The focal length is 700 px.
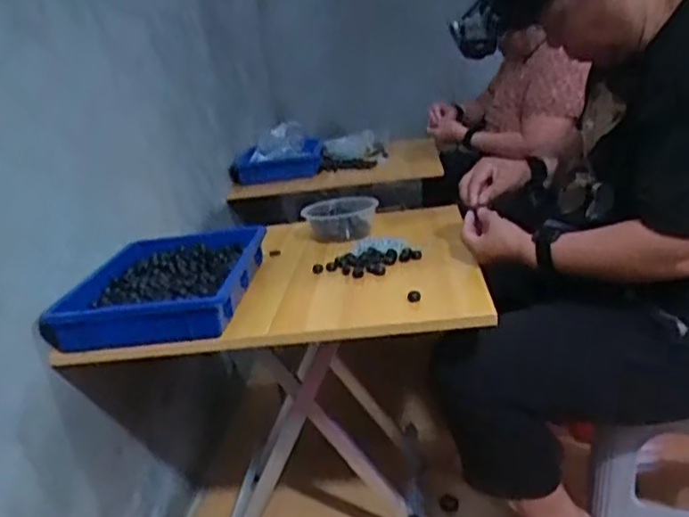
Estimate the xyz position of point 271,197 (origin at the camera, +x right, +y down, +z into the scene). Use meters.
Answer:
(-0.207, -0.173, 1.984)

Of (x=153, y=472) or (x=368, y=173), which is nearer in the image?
(x=153, y=472)

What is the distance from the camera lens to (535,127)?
6.162 feet

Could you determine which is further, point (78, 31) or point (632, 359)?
point (78, 31)

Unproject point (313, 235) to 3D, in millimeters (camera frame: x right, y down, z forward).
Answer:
(-59, -43, 1325)

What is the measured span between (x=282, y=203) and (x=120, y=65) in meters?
0.787

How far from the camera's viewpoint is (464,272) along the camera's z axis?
109.6 centimetres

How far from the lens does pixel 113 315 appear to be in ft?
3.011

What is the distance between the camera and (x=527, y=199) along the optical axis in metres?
1.096

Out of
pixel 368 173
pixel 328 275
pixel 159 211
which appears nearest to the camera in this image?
pixel 328 275

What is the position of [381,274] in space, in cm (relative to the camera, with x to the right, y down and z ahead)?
(5.9, 2.5, 110.4)

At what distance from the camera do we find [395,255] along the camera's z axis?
1147 millimetres

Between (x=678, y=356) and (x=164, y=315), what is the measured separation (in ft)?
2.291

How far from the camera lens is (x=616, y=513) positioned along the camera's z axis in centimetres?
110.5

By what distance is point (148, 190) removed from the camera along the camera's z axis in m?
1.395

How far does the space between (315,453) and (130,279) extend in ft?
2.034

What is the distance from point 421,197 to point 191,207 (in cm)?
77.6

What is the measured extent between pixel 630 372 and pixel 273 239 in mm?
681

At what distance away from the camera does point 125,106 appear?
132.5cm

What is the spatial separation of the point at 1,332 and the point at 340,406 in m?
0.748

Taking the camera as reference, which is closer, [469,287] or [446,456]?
[469,287]

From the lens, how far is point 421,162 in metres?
2.023

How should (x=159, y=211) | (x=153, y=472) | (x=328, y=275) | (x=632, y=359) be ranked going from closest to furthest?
(x=632, y=359), (x=328, y=275), (x=153, y=472), (x=159, y=211)
